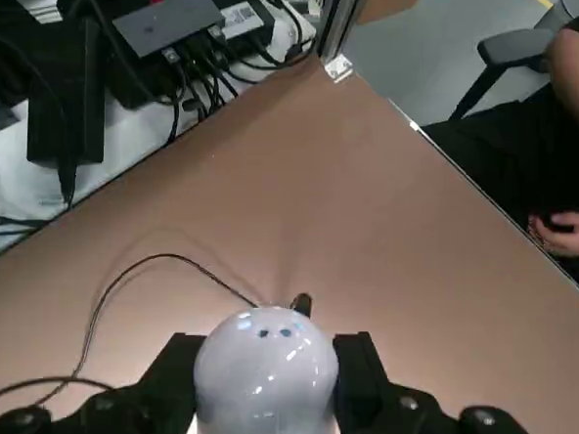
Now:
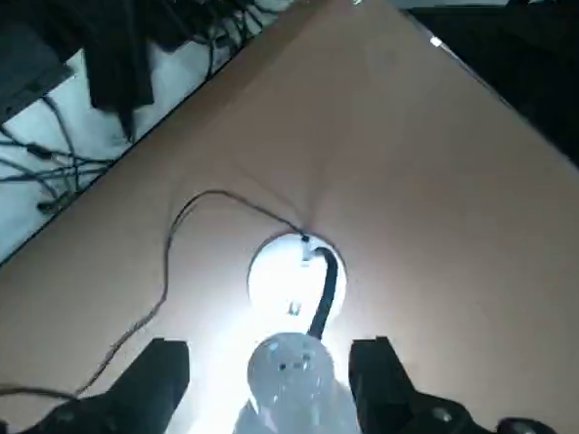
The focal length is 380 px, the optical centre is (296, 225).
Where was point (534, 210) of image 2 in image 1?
[517, 310]
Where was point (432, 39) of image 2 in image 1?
[411, 123]
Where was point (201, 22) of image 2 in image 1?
[169, 83]
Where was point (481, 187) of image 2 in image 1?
[461, 281]
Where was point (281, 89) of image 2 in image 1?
[249, 159]
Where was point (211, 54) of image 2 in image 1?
[176, 116]
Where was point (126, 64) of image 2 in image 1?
[75, 116]
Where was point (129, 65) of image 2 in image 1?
[78, 119]
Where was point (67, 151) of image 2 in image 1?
out of view
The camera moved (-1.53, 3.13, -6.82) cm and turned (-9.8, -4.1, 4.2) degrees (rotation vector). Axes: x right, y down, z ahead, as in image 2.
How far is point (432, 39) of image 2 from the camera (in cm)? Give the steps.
Match in image 1: (411, 123)
Lens distortion: small
Corrected for the turn = (411, 123) rotated by (9.8, 4.1, -4.2) degrees = (439, 35)
Disparity in x = 439 - 432 = 7 px, too small to triangulate
Depth ~ 64.7 cm
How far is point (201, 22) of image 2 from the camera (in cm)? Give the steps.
Match in image 1: (169, 83)
Lens distortion: small
Corrected for the turn = (169, 83) rotated by (9.8, 4.1, -4.2) degrees = (177, 17)
Disparity in x = 177 - 201 = -24 px
Pixels from centre = 177 - 296 = -119 px
Depth = (focal length * move right - pixels from centre * move ahead) / disparity = (380 * (-1.53) - (-119) * (-6.82)) / (-24) = (-581.4 - 811.58) / (-24) = -1392.98 / (-24) = 58.0 cm
